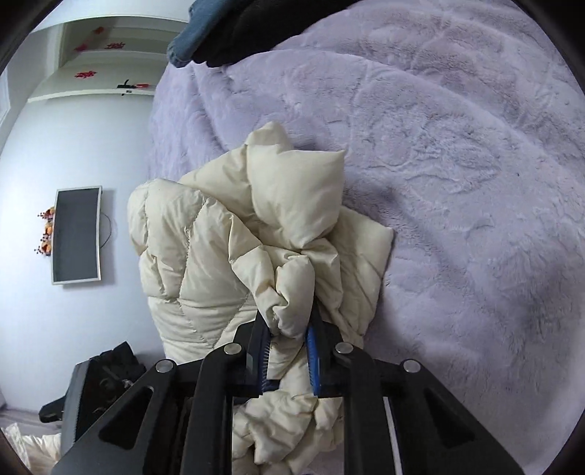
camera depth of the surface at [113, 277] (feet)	4.7
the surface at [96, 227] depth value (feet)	4.4
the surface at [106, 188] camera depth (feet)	4.8
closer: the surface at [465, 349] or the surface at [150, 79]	surface at [465, 349]
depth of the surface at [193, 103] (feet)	1.3
